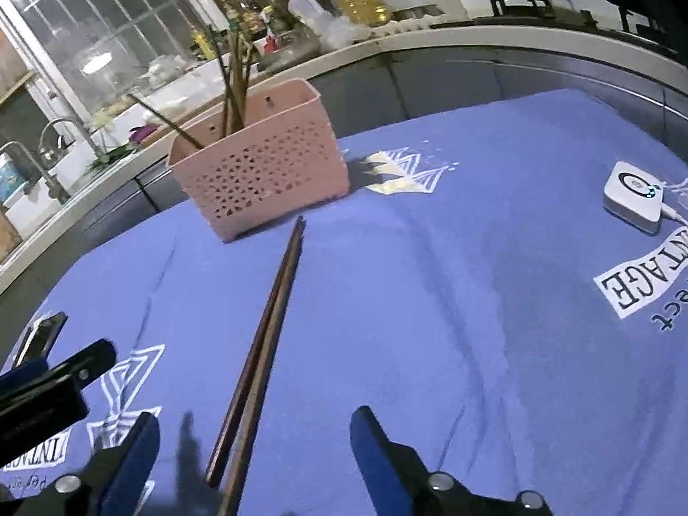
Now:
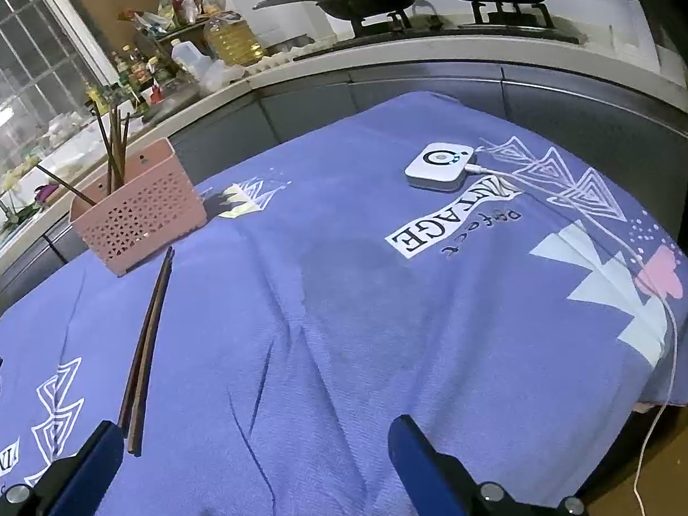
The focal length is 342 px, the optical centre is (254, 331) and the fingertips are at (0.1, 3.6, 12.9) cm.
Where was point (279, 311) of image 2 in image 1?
[469, 357]
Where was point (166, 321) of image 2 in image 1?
[293, 326]
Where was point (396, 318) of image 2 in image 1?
[612, 407]
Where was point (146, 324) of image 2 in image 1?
[264, 327]
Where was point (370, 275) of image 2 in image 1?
[583, 330]
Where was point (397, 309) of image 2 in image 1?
[612, 394]
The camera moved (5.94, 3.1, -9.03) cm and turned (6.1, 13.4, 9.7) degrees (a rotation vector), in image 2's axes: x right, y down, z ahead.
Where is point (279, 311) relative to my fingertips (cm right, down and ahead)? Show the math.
Same point in image 1: (469, 357)
Lens distortion: too large to triangulate
Depth ~ 26.8 cm
Right of the camera = (x - centre x) * depth / focal length = (279 - 254) * 26.8 / 342 = 2.0 cm
Down from the camera = (y - centre y) * depth / focal length = (311 - 331) * 26.8 / 342 = -1.6 cm
From the fingertips = (right, down, depth) - fingertips = (2.0, -1.6, 26.8) - (0.1, 3.6, 12.9) = (1.9, -5.2, 13.9) cm
Between the fingers? no
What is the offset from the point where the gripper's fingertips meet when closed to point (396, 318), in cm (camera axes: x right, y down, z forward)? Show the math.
Same point in image 1: (612, 407)
Lens distortion: too large to triangulate
Depth ~ 22.0 cm
Right of the camera ~ 9.7 cm
Down from the camera ~ -0.9 cm
From the fingertips = (right, down, depth) - fingertips = (9.7, -0.9, 22.0) - (0.1, 3.6, 12.9) = (9.6, -4.5, 9.1) cm
Between the fingers? no
